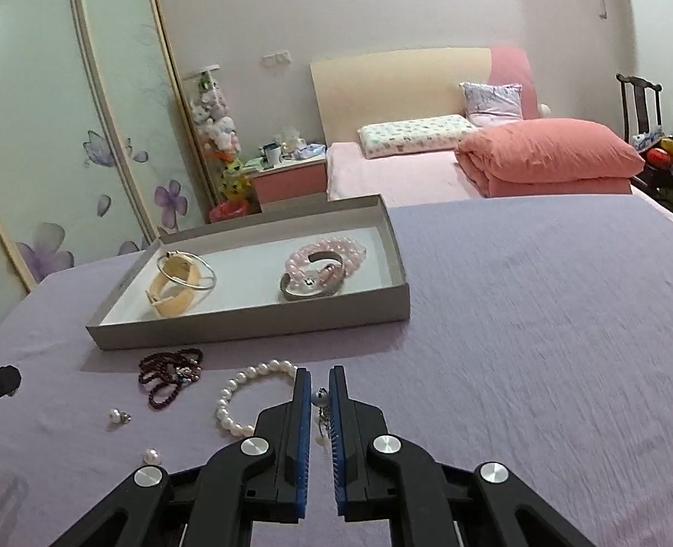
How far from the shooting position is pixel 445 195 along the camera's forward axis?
4.091 feet

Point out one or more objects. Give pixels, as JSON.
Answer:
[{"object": "dangling earring", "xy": [320, 404]}]

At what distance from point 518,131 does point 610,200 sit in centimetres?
83.1

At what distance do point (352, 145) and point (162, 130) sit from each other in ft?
3.813

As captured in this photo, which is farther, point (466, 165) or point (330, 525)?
point (466, 165)

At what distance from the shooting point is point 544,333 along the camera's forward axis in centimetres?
23.3

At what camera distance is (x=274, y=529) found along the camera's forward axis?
149 millimetres

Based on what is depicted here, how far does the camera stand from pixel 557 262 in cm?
30.4

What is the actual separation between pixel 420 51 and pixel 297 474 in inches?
91.52

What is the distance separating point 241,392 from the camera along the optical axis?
0.242m

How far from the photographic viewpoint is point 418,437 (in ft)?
0.612

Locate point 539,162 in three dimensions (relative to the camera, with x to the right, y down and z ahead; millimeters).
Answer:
(687, -381, 979)

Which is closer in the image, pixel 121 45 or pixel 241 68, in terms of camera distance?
pixel 121 45

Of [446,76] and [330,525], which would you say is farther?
[446,76]

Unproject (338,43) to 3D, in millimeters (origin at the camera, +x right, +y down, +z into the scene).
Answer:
(28, -1454, 1842)

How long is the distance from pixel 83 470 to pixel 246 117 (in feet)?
7.513

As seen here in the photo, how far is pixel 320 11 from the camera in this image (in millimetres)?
1720

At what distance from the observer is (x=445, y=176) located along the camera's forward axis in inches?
55.25
